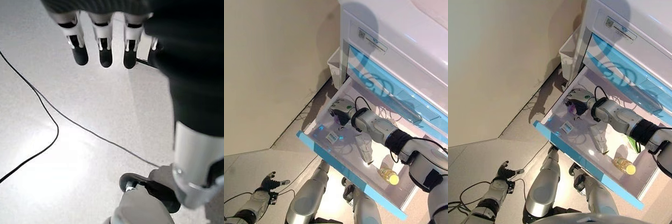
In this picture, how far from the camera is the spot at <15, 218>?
Roughly 19.3in

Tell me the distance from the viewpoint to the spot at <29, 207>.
Roughly 19.5in

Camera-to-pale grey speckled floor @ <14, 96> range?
Roughly 23.8in

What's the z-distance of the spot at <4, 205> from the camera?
Roughly 19.8in

